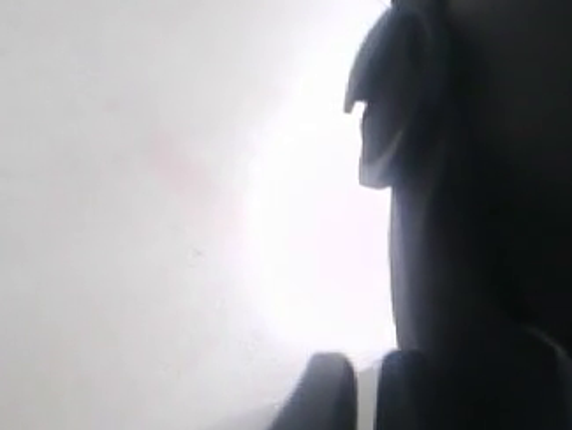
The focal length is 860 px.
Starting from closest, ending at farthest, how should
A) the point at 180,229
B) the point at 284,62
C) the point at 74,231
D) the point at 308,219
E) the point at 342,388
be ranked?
the point at 342,388, the point at 74,231, the point at 180,229, the point at 308,219, the point at 284,62

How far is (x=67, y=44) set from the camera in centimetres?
48.0

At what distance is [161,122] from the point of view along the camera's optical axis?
490 mm

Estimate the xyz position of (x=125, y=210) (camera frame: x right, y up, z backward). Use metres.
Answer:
(-0.076, 0.002, -0.426)

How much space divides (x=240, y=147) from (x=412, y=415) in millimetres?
439

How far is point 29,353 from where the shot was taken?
0.340 metres

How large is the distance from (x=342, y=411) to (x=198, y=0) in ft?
1.782

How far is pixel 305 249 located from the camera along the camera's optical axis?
503 mm

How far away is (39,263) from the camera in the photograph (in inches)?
14.59

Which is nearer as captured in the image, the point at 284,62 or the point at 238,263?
the point at 238,263

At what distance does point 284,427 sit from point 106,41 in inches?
17.39

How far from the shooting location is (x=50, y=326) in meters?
0.353

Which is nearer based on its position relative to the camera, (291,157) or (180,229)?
(180,229)

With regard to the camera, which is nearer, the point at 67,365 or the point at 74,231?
the point at 67,365

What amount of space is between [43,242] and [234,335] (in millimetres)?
98

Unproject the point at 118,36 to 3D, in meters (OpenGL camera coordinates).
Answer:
(-0.096, 0.103, -0.516)

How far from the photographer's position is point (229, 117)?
540 mm

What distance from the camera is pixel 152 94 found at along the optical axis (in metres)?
0.502

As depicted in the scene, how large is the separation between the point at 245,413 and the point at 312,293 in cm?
10.7

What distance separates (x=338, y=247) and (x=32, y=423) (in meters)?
0.246

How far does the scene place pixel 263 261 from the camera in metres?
0.470

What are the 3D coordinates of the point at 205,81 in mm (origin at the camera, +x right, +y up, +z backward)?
(-50, 83, -548)

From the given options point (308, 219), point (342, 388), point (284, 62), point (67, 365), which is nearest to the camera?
point (342, 388)
